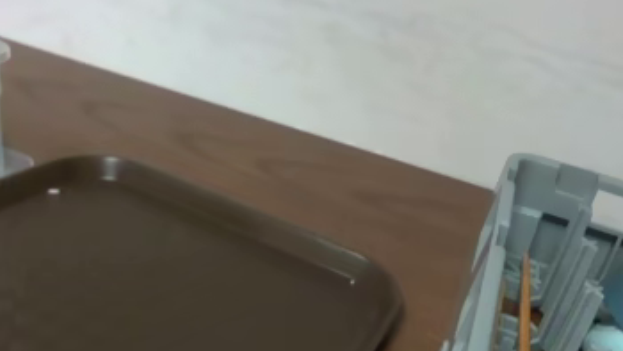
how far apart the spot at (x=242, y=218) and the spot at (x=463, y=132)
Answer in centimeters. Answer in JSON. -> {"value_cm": 25.3}
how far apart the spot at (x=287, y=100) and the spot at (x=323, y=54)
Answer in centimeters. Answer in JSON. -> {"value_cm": 6.7}
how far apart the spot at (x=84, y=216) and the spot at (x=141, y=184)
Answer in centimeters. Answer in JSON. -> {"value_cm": 6.2}
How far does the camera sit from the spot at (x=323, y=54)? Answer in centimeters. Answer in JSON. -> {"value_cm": 61.1}
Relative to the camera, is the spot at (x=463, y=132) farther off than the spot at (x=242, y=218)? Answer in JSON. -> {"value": true}
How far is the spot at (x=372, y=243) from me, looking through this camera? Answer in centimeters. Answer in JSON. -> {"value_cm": 46.8}
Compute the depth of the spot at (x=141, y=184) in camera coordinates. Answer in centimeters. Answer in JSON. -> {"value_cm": 48.8}
